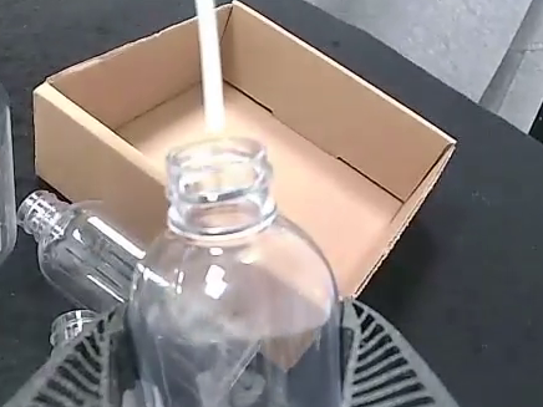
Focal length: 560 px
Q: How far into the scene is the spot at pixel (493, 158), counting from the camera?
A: about 15.5 inches
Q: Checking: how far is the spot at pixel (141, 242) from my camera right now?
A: about 9.8 inches
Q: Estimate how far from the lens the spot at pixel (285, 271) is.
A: about 4.2 inches
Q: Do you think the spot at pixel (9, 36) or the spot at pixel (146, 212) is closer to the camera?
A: the spot at pixel (146, 212)
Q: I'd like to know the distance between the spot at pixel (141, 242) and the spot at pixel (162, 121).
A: about 3.8 inches
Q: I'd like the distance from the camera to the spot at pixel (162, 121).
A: about 12.6 inches
